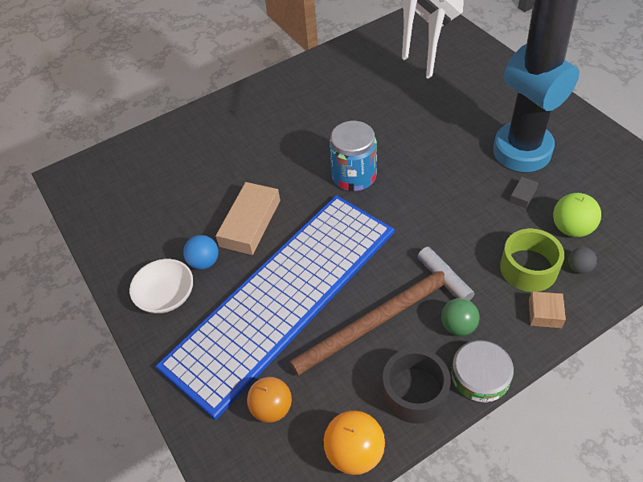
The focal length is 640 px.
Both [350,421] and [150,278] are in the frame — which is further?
[150,278]

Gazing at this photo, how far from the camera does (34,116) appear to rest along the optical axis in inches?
96.38

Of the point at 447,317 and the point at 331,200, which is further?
the point at 331,200

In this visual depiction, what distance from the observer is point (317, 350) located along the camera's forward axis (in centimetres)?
96.2

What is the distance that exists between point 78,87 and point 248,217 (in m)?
1.74

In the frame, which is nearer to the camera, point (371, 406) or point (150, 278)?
point (371, 406)

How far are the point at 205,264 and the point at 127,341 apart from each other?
17.3 centimetres

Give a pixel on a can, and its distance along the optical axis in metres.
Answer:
[482,370], 0.915 metres

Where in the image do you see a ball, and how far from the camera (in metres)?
(460, 316), 0.950 metres

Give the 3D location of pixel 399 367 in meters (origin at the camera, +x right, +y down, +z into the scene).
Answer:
(0.114, 0.186, 0.944)

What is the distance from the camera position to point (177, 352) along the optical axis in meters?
0.99

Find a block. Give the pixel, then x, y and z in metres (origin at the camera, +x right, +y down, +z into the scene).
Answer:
[546, 309], at (0.342, 0.104, 0.977)

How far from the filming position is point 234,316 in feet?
3.34

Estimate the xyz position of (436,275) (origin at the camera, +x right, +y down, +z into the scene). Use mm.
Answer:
(184, 56, 1029)

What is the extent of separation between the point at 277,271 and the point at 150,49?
1.91 meters

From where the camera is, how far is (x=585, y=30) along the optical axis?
254.1cm

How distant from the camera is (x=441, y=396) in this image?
2.893 feet

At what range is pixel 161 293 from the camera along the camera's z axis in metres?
1.07

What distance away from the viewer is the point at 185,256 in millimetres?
1070

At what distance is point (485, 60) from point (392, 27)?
0.23m
